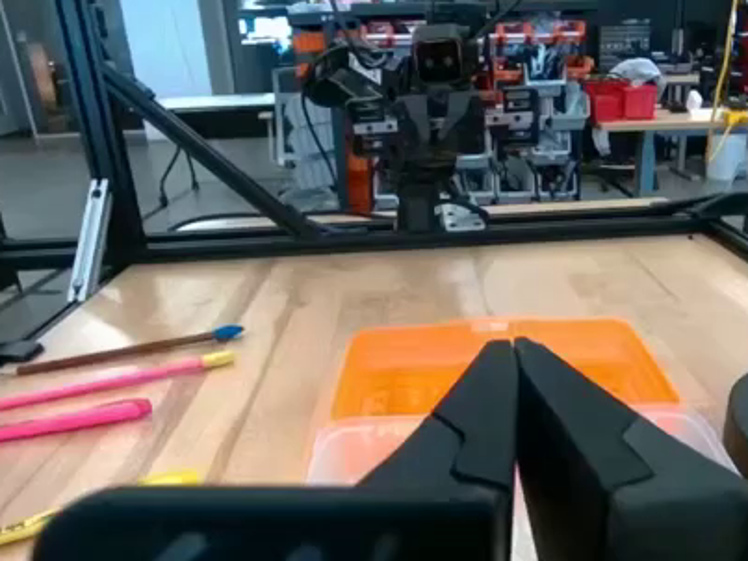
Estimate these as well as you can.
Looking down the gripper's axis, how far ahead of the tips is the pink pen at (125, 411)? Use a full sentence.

Along where the gripper points, the separation between its tips and the pink pen at (125, 411) is 26.0cm.

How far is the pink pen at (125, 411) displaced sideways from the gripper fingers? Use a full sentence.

Lining my fingers up with the pink pen at (125, 411) takes a sideways move of 24.2cm to the left.

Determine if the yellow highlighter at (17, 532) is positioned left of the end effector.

yes

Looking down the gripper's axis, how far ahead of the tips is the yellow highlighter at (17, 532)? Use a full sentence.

Looking down the gripper's axis, the fingertips are behind the yellow highlighter at (17, 532) by 15.0cm.

